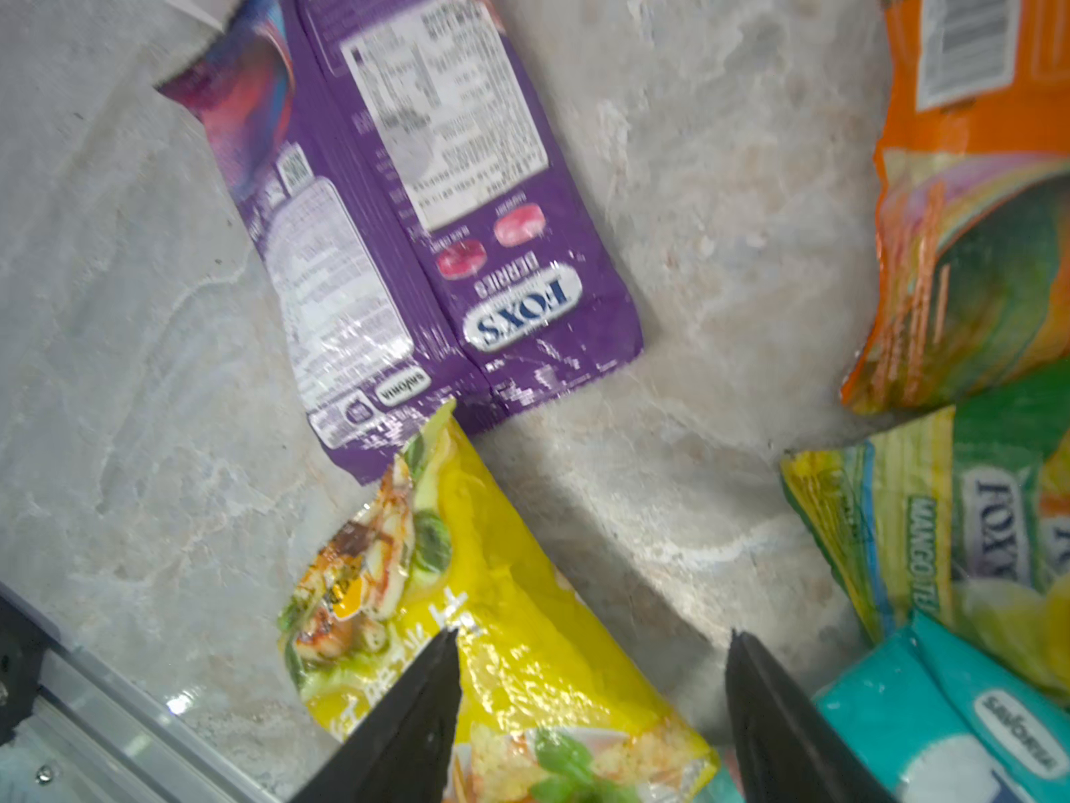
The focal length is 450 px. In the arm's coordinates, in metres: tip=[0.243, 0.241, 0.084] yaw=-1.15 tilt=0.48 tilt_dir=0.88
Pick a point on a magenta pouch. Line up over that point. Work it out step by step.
Magenta pouch: pixel (448, 286)
Going straight down, the gripper lands at: (647, 543)
Offset right in the image: about -0.070 m
Offset up in the image: about 0.086 m
Image right, in the arm's axes = (cos(yaw), sin(yaw)) = (cos(-1.15), sin(-1.15)) = (0.408, -0.913)
Image up, in the arm's axes = (-sin(yaw), cos(yaw)) = (0.913, 0.408)
Move = offset right * image right + offset up * image up = -0.070 * (0.408, -0.913) + 0.086 * (0.913, 0.408) = (0.050, 0.099) m
Target = tip + move = (0.243, 0.241) + (0.050, 0.099) = (0.293, 0.340) m
Length of the move = sqrt(0.050^2 + 0.099^2) = 0.111 m
Lined up to begin with (within 0.02 m)? 0.111 >= 0.02, so no
